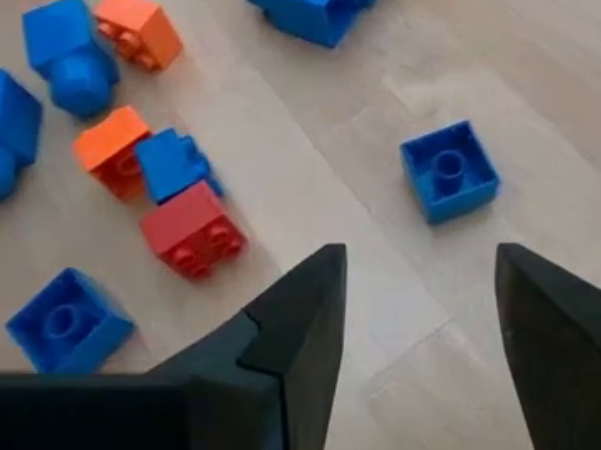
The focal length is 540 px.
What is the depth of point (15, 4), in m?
0.328
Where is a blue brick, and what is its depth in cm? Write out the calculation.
Pixel: (454, 176)
Edges: (434, 132), (468, 211)
Size in the image = √((468 − 434)² + (211 − 132)²) = 86 px
True size ≈ 3.6 cm
Depth = focal length × true size / size in the image = 540 × 3.6 / 86 = 22.6 cm
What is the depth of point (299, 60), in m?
0.286
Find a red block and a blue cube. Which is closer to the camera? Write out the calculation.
Red block: pixel (195, 236), depth ≈ 21.2 cm
Blue cube: pixel (70, 58), depth ≈ 26.3 cm
Compare the depths: 21.2 < 26.3
Answer: red block
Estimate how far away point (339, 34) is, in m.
0.285
